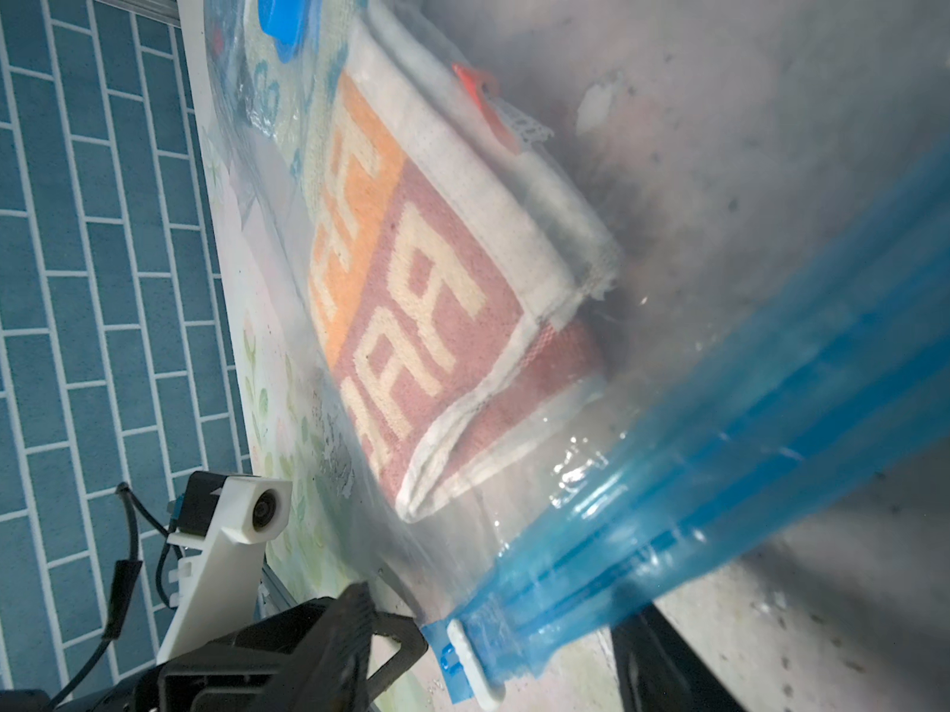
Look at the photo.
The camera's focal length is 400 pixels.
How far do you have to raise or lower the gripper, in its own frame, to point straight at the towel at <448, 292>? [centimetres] up: 5.4 centimetres
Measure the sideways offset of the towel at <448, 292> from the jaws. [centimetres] left: 1.0 centimetres
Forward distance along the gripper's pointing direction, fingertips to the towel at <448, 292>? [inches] ~2.0 inches
